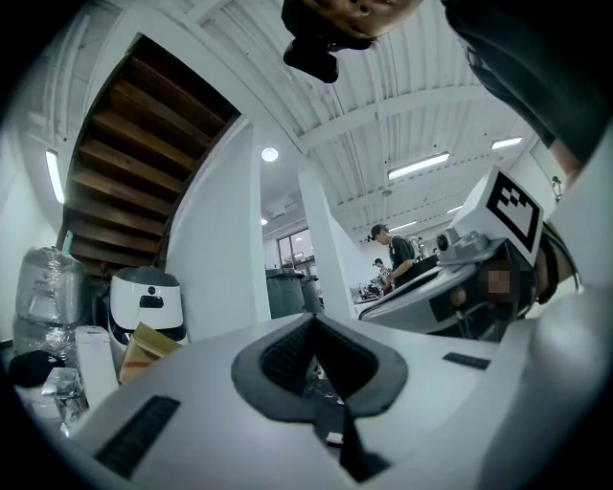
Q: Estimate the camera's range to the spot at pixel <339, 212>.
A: The estimated depth of the spot at pixel <339, 212> from the camera is 3396 millimeters.
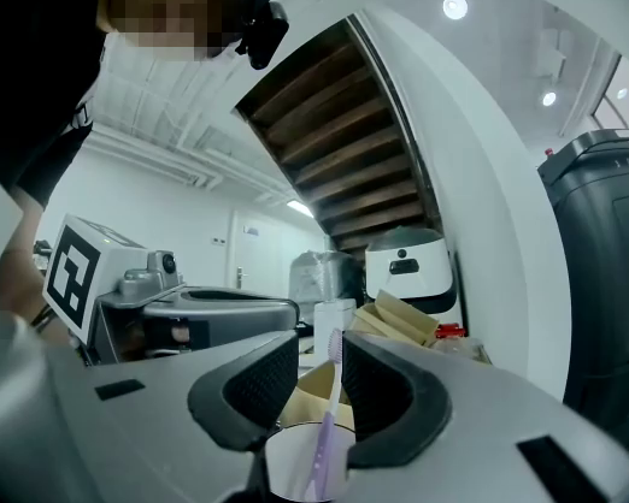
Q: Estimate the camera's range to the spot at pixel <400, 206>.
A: The estimated depth of the spot at pixel <400, 206> from the camera is 1763 millimeters.
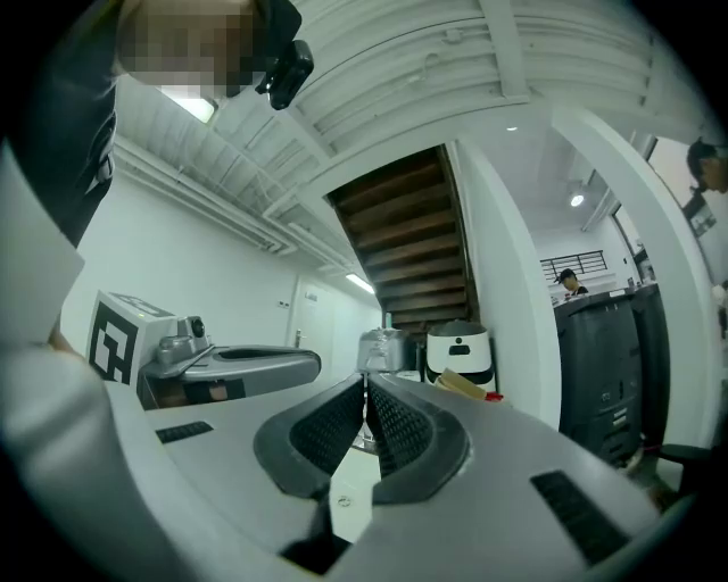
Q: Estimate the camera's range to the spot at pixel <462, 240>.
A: The estimated depth of the spot at pixel <462, 240> from the camera is 1585 millimeters.
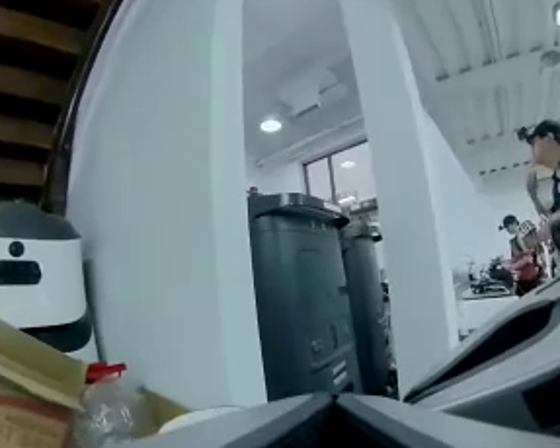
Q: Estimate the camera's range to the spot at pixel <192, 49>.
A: The estimated depth of the spot at pixel <192, 49> from the camera is 744 millimeters.
